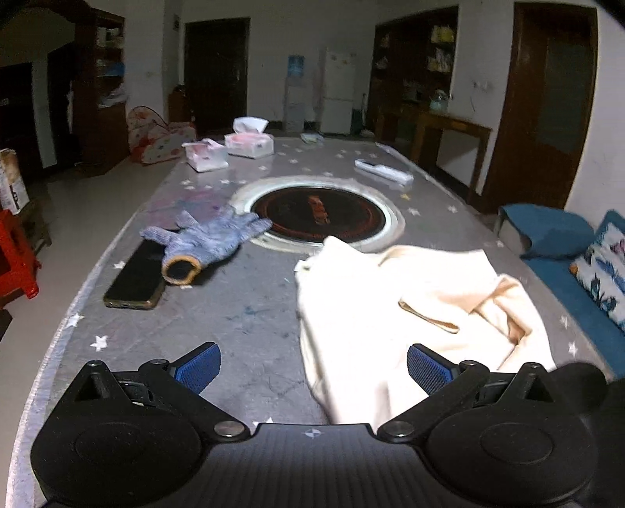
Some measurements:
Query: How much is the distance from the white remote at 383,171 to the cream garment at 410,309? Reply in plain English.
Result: About 48.2 cm apart.
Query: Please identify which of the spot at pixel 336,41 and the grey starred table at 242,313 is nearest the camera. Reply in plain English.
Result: The grey starred table at 242,313 is nearer.
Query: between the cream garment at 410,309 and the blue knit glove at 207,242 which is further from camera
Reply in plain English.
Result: That's the blue knit glove.
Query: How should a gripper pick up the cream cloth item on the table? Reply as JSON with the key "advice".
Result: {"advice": "Pinch a raised fold of the fabric, then lift slowly so it doesn't drag other things along."}
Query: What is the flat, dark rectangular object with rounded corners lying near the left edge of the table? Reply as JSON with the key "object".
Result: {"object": "phone"}
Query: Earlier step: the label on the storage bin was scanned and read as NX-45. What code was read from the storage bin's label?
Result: NX-45
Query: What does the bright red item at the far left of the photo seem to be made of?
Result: Plastic
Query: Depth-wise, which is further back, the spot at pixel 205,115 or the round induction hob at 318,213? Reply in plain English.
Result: The spot at pixel 205,115 is further.
